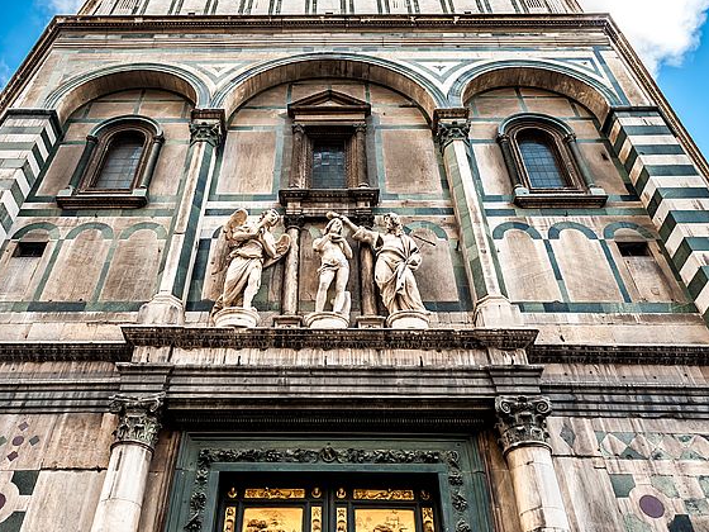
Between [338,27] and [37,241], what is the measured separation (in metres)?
7.77

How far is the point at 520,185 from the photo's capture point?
436 inches

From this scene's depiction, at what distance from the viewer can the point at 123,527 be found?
20.3ft

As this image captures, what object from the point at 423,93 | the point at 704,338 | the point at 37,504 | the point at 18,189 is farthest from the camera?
the point at 423,93

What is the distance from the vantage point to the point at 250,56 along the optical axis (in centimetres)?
1355

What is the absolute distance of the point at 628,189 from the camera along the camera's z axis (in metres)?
11.2

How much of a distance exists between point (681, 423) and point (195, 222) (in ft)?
23.4

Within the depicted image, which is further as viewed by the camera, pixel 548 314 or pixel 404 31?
pixel 404 31

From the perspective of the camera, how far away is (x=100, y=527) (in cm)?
618

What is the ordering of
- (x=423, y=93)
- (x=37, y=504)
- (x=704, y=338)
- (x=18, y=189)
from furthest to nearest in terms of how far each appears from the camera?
1. (x=423, y=93)
2. (x=18, y=189)
3. (x=704, y=338)
4. (x=37, y=504)

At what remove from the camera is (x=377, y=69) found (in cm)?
1332

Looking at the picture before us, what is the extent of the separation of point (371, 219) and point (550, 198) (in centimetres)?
288

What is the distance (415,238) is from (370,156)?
8.03ft

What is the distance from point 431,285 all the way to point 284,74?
243 inches

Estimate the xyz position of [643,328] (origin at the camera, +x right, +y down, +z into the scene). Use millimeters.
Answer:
(3855, 853, 8942)

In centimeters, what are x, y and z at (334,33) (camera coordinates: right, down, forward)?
(-44, -484, 1418)

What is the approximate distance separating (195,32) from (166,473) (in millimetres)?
10134

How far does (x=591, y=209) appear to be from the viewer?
10806 mm

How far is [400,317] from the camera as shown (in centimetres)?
857

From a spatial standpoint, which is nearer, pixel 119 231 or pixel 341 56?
pixel 119 231

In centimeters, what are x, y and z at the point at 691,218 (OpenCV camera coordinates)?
(492, -67, 995)

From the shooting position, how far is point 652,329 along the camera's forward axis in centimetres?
893

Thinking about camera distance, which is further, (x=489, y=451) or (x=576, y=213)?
(x=576, y=213)
